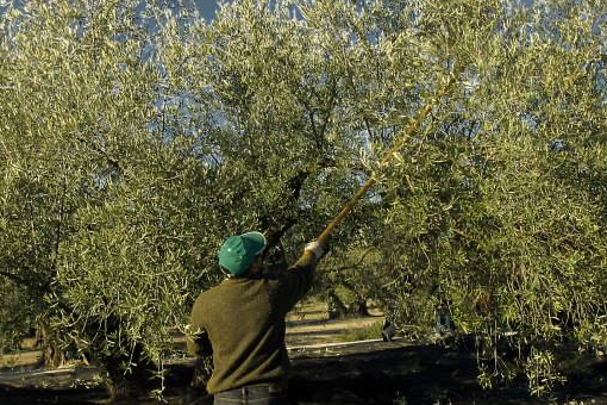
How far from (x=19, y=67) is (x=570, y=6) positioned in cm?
722

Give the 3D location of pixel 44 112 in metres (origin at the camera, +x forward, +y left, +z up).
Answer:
(6.94, 2.60, 0.90)

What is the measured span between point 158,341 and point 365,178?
284cm

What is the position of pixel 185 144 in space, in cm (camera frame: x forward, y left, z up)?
(697, 120, 58)

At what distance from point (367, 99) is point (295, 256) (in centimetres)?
208

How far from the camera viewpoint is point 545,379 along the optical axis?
644cm

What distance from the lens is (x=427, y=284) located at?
7010 mm

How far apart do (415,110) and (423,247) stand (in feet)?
5.30

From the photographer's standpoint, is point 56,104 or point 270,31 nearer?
point 56,104

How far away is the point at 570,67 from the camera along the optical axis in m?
7.30

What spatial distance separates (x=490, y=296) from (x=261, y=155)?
2832 millimetres

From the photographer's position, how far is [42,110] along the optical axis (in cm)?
703

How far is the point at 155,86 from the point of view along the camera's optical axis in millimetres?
7297

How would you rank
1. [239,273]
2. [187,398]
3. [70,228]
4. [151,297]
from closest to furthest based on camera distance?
[239,273], [151,297], [70,228], [187,398]

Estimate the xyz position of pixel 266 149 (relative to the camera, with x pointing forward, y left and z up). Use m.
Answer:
(7.57, 0.41, 0.57)

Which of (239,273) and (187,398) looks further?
(187,398)

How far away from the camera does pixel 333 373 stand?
476 inches

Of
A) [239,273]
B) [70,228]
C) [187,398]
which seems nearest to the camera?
[239,273]

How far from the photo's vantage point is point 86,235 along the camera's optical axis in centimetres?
632

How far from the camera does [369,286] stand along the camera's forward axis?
894 cm

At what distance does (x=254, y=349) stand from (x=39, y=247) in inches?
153

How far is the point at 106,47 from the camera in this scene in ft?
24.6

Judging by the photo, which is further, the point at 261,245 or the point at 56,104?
the point at 56,104
